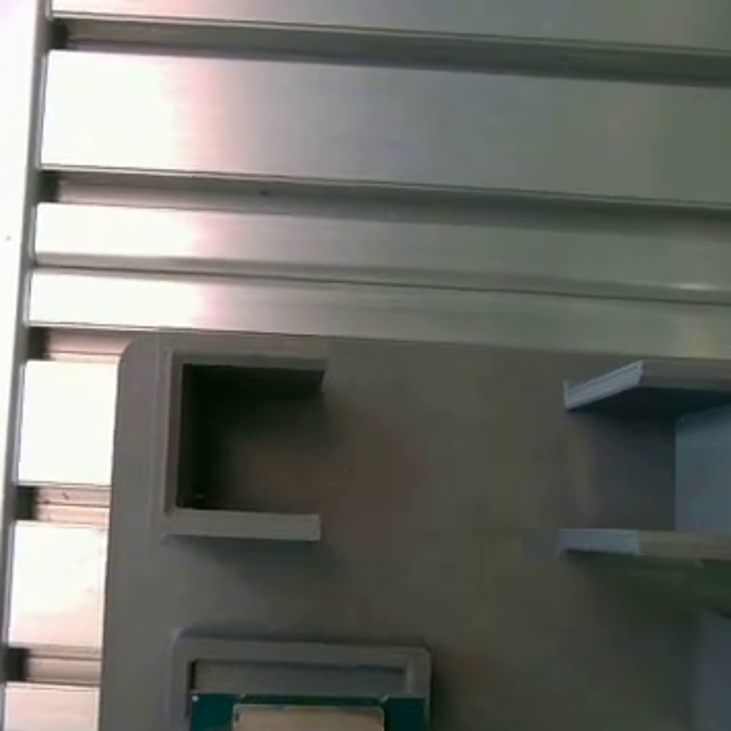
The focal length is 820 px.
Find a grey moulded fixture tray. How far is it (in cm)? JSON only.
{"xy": [692, 447], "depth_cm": 18.8}
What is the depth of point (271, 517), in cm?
15.6
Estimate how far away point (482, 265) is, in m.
0.205
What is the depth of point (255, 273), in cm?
20.7
